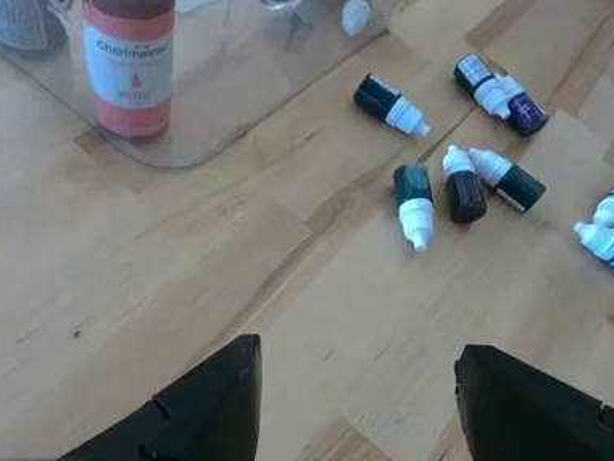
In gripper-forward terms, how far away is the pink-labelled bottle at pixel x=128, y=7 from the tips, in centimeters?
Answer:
Around 12.1 cm
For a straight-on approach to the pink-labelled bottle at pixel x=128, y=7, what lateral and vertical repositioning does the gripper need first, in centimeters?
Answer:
Left 8.2 cm, up 8.2 cm
